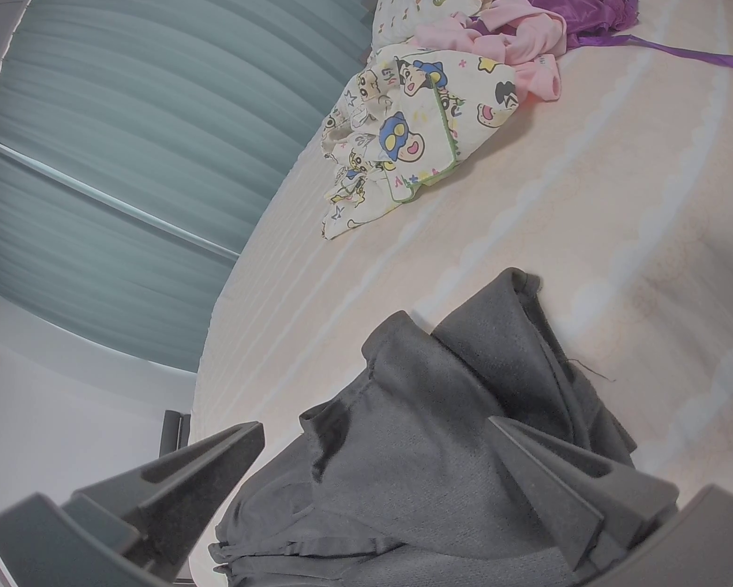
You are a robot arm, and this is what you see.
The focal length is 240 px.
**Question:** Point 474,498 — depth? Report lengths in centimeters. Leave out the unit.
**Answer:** 8.7

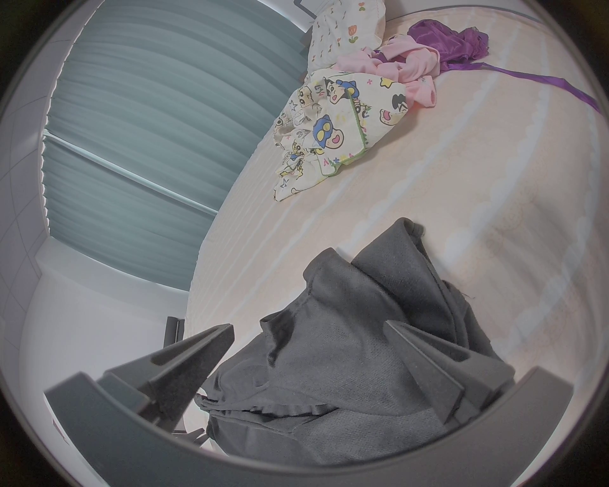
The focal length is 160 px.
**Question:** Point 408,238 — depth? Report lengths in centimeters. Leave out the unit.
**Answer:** 10.6

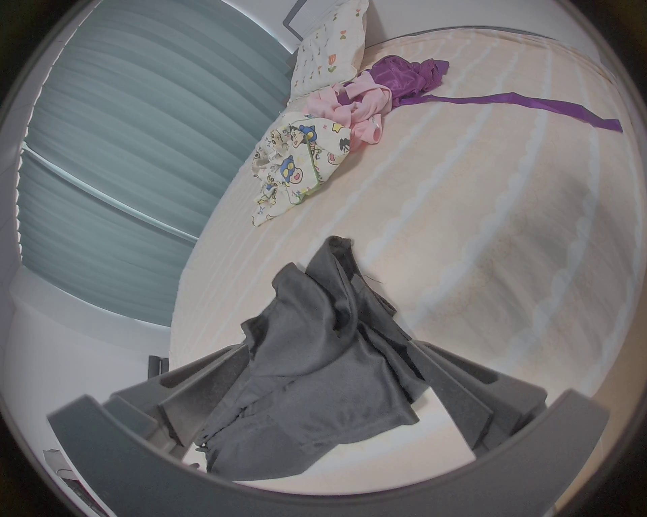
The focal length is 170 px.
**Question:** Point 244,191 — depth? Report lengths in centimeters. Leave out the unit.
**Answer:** 65.2

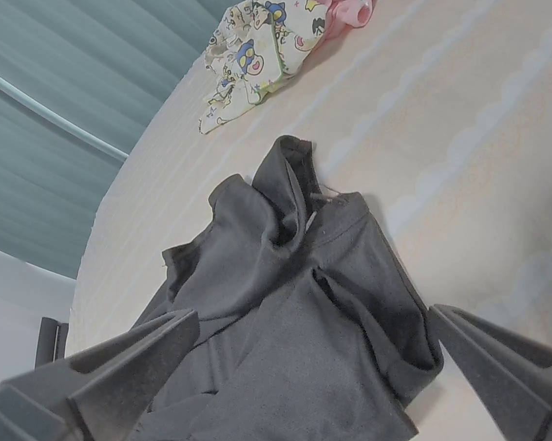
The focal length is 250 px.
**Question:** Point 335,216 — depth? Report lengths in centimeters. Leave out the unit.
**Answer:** 15.4

